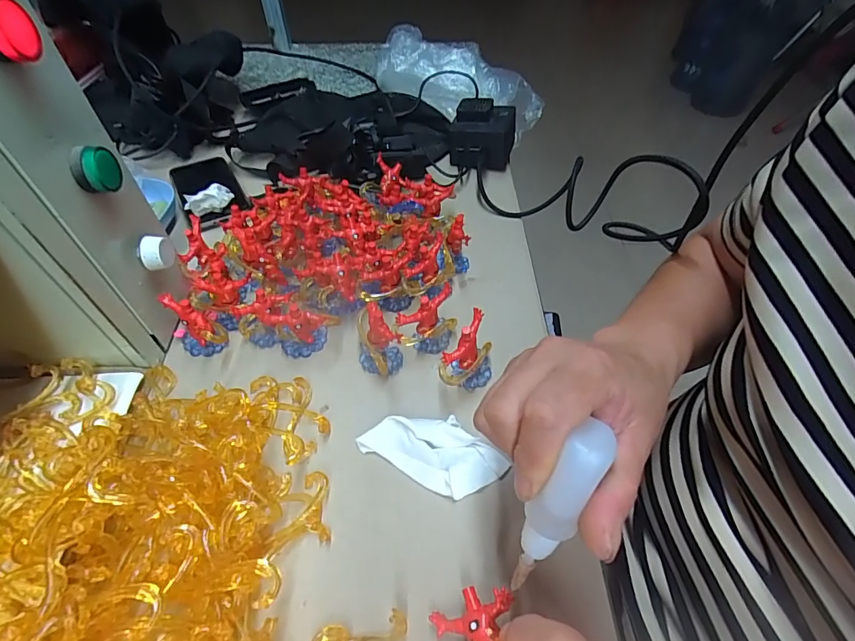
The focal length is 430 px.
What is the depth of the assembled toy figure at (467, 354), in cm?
32.3
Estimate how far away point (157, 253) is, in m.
0.321
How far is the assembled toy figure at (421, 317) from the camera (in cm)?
34.2
